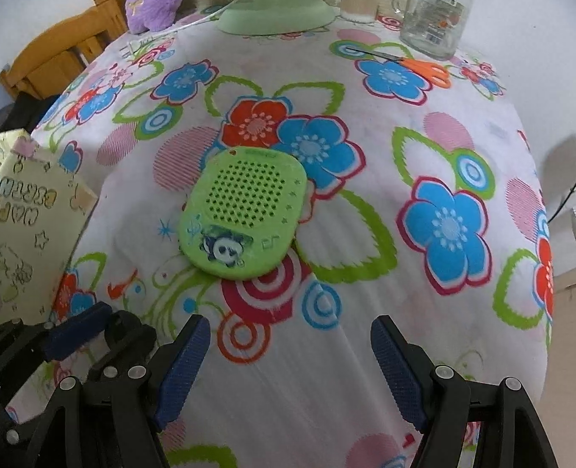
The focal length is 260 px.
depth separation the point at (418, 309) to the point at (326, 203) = 29 millimetres.
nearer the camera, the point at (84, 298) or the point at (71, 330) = The point at (71, 330).
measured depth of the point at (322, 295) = 142 millimetres.
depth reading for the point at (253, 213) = 156 millimetres.
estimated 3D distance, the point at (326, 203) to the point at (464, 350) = 131 millimetres.
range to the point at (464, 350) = 123 millimetres.
